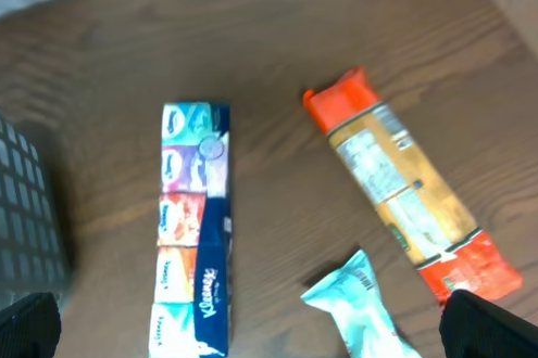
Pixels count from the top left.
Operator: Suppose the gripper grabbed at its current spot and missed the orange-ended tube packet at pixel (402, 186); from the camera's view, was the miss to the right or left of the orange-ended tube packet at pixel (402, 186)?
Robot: left
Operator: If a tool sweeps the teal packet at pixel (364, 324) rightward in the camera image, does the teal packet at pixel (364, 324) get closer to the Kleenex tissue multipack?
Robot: no
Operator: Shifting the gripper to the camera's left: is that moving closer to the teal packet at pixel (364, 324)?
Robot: no
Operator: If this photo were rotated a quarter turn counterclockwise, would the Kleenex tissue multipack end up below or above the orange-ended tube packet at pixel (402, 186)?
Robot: below
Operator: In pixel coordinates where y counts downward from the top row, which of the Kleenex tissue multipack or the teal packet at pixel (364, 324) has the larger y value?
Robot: the teal packet
